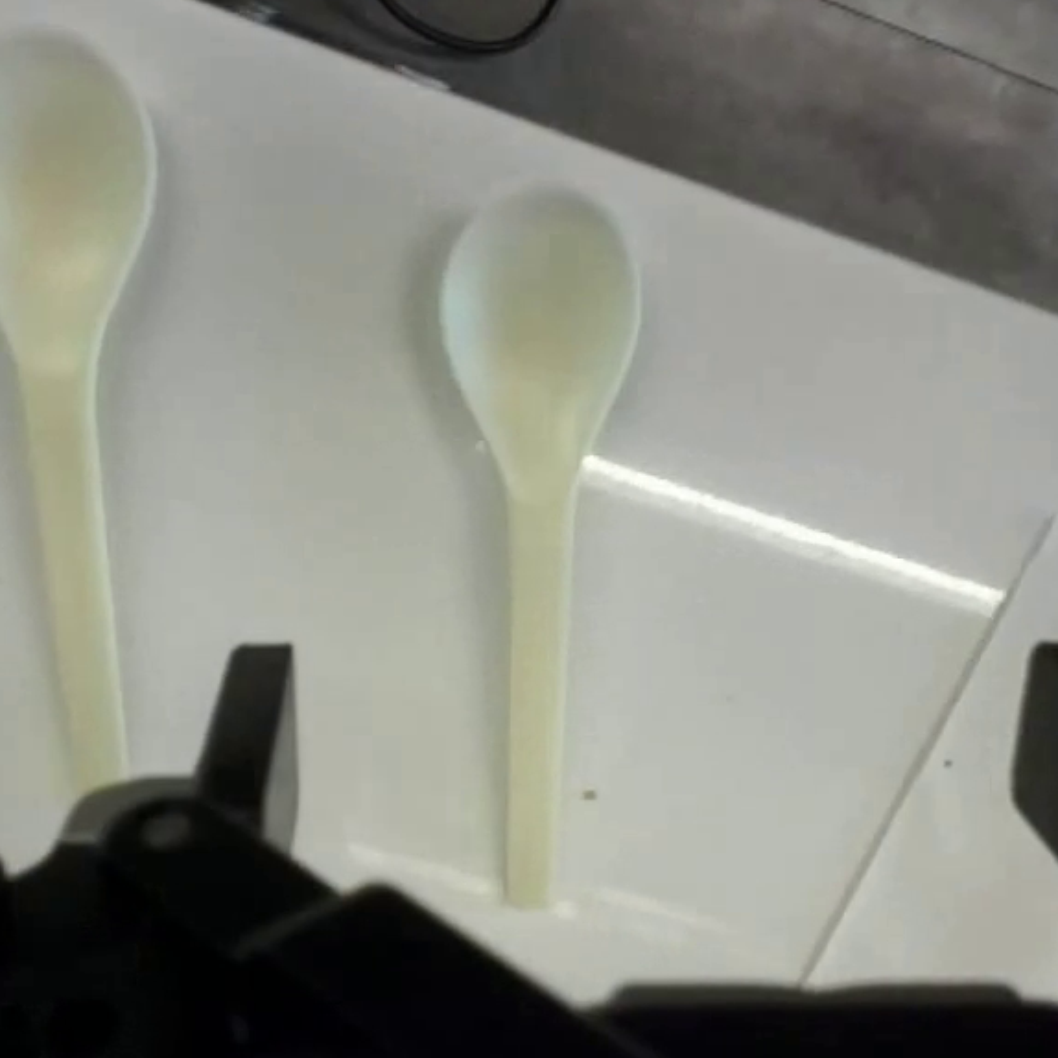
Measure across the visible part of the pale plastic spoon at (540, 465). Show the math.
Real size ≈ 14.7 cm
Endpoints: (540, 192), (540, 905)
Size in pixels = 905 - 192 = 713 px
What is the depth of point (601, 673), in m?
0.274
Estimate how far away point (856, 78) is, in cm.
109.8
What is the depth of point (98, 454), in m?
0.253
